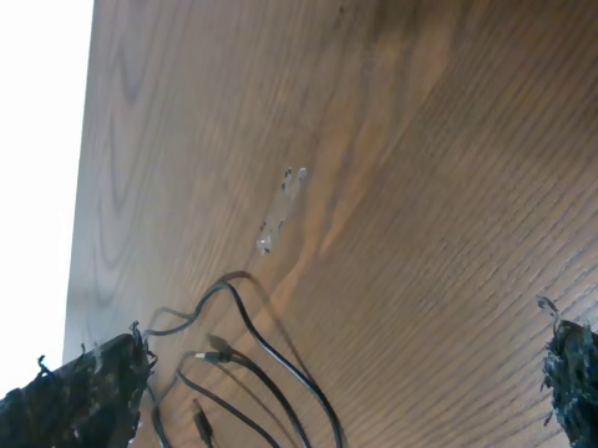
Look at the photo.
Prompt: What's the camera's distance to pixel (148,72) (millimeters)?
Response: 363 millimeters

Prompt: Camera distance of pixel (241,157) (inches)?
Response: 11.7 inches

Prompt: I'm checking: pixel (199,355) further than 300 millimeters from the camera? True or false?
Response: true

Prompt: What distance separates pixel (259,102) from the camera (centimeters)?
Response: 27.1 centimeters

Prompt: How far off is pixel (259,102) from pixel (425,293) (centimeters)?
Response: 16.2 centimeters

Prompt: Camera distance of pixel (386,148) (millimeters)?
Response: 209 millimeters

